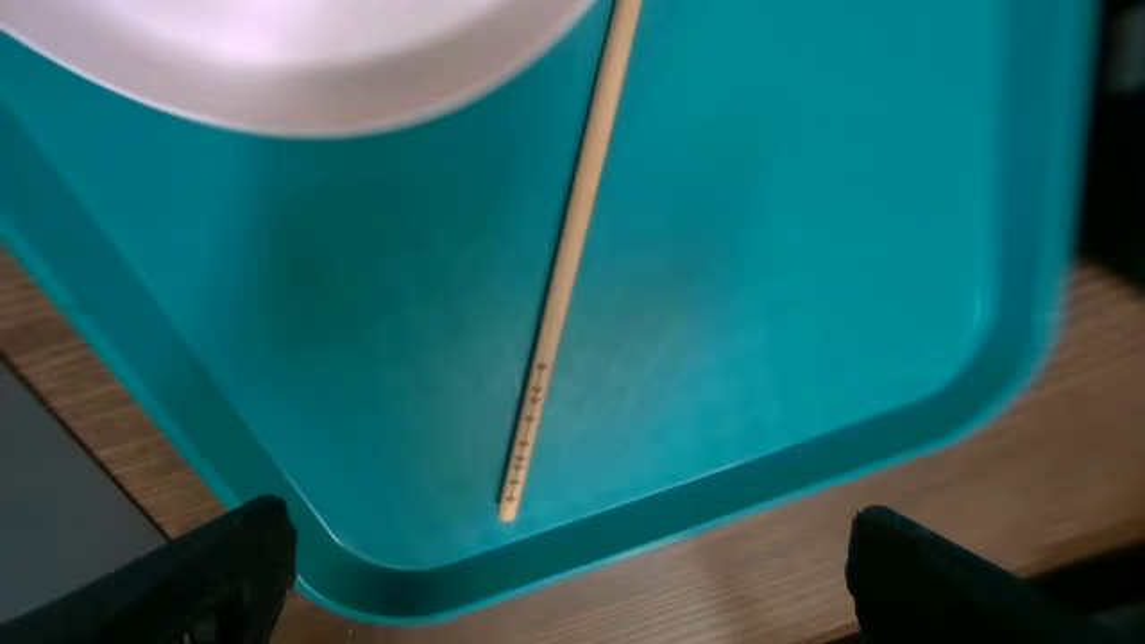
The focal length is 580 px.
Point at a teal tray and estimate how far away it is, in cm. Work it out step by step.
Position in the image: (296, 279)
Opposite edges: (86, 337), (1061, 280)
Apparent size = √((1061 - 86)² + (337 - 280)²) = 977 px
True size ≈ 31.5 cm
Depth = focal length · true size / apparent size = 580 · 31.5 / 977 = 18.7 cm
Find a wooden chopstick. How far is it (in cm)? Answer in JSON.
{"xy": [585, 181], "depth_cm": 17.6}
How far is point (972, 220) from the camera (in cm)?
20.6
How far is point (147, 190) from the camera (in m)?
0.17
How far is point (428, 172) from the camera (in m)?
0.17
